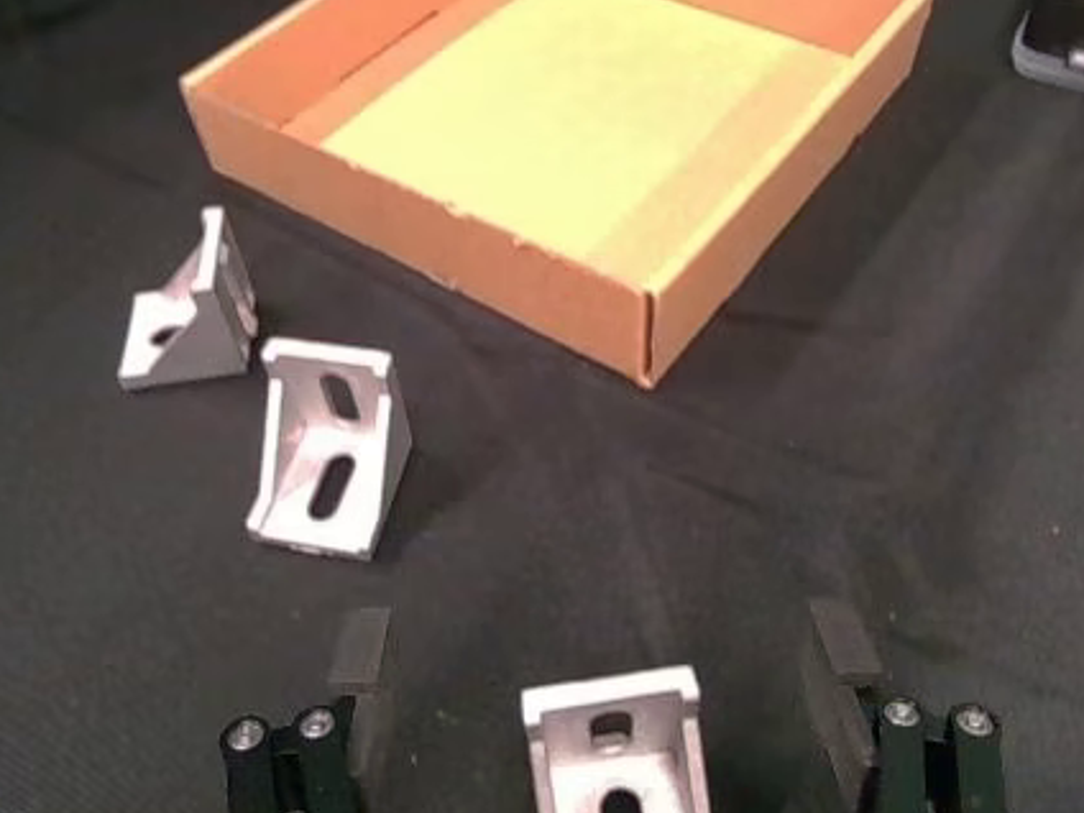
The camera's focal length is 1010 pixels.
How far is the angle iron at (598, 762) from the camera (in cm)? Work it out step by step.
Actual size ≈ 3.4 cm
Endpoints: (532, 769), (700, 752)
Size in the image = √((700 − 532)² + (769 − 752)²) = 169 px
Depth = focal length × actual size ÷ size in the image = 1010 × 3.4 ÷ 169 = 20.3 cm
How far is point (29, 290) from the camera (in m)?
0.350
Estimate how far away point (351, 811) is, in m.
0.122
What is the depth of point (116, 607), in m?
0.265
